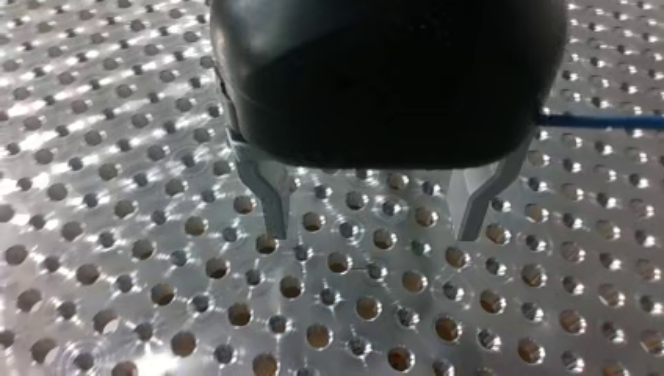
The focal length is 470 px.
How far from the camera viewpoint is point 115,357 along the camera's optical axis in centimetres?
15.6

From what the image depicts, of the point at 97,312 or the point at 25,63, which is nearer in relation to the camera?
the point at 97,312

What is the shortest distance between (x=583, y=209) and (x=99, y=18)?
0.800 feet

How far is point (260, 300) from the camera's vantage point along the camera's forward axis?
168mm

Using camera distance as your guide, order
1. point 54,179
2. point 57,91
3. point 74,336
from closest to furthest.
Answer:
point 74,336, point 54,179, point 57,91

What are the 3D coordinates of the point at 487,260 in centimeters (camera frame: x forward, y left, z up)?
(18.1, -5.7, -2.2)

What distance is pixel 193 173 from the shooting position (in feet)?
0.639

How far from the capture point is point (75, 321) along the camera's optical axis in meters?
0.162

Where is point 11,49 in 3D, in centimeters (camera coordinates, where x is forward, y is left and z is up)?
(22.7, 15.5, 7.3)

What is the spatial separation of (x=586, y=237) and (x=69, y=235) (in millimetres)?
197

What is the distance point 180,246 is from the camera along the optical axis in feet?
0.583

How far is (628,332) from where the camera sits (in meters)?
0.168

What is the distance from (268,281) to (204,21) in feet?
0.480

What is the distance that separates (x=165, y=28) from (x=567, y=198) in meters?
0.204

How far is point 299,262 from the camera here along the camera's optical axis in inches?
6.95

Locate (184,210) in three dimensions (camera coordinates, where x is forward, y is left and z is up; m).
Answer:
(0.186, 0.060, -0.003)

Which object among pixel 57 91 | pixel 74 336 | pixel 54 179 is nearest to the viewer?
pixel 74 336

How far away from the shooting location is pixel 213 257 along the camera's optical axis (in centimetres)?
17.6

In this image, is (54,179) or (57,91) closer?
(54,179)

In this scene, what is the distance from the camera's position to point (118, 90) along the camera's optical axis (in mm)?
216

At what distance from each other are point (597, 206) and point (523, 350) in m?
0.072

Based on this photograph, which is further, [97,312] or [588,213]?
[588,213]
